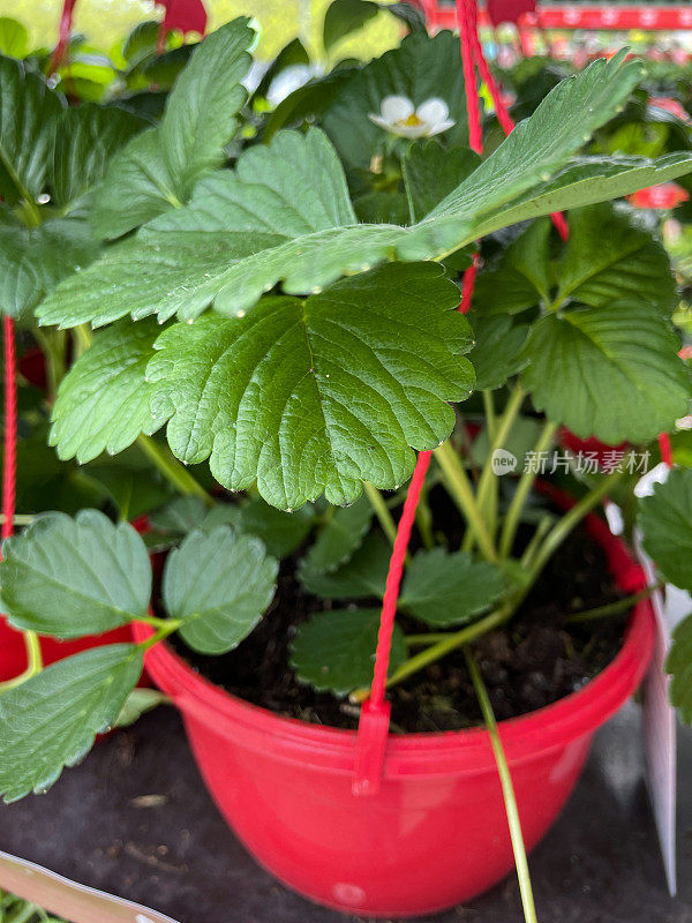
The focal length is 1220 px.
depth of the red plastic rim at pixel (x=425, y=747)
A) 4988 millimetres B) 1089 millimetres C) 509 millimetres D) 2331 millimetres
C)
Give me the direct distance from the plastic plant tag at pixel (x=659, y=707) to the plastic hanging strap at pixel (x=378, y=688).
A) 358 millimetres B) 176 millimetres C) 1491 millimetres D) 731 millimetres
B)
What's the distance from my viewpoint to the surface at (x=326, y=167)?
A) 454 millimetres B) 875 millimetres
A)
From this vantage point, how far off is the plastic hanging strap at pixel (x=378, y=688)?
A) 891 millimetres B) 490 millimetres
B)
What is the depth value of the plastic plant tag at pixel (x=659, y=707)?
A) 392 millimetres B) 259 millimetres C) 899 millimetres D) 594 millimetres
D)
